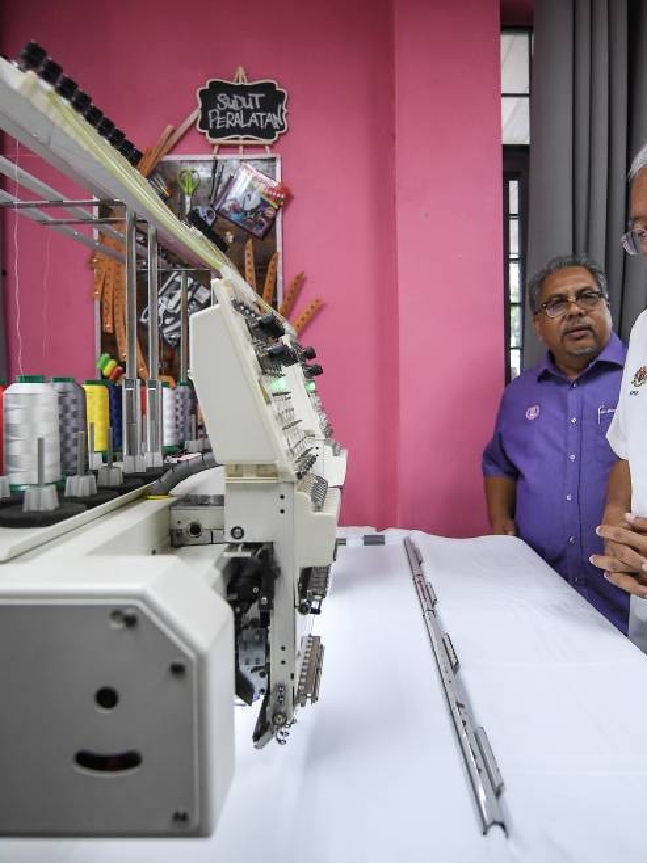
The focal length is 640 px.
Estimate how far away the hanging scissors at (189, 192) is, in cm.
257.2
